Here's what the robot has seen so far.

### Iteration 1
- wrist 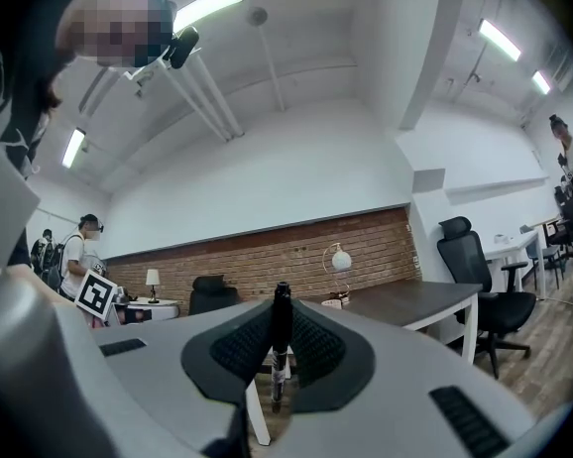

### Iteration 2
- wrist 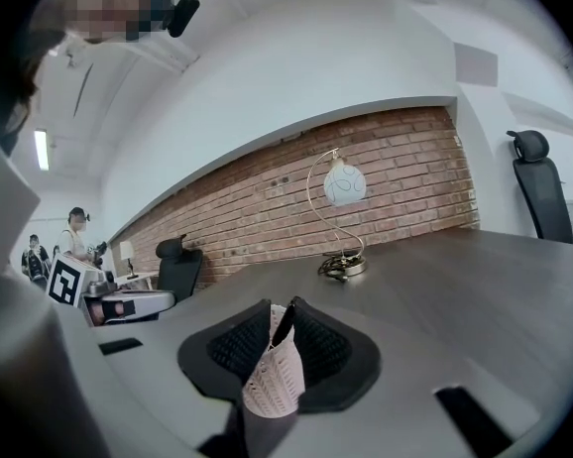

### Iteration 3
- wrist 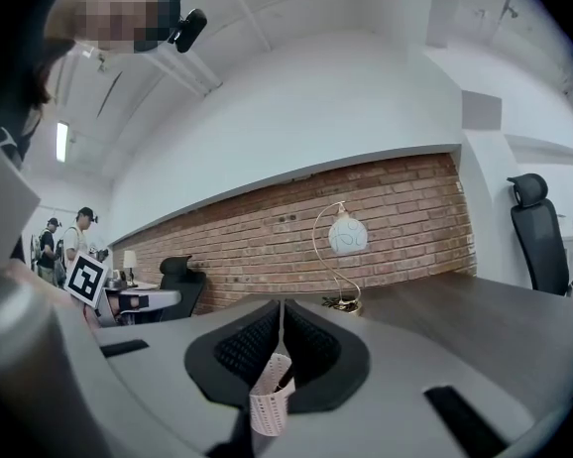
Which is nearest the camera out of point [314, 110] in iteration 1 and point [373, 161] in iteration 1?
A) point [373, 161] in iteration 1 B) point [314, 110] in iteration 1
A
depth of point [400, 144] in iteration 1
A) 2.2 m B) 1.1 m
B
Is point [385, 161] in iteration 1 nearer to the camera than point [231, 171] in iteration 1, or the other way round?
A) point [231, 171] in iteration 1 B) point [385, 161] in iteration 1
B
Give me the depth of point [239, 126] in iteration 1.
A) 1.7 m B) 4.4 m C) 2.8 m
A
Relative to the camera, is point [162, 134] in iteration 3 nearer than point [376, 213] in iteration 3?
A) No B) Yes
A
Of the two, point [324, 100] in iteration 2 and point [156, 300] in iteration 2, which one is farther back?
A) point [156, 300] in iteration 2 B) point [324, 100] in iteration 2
B
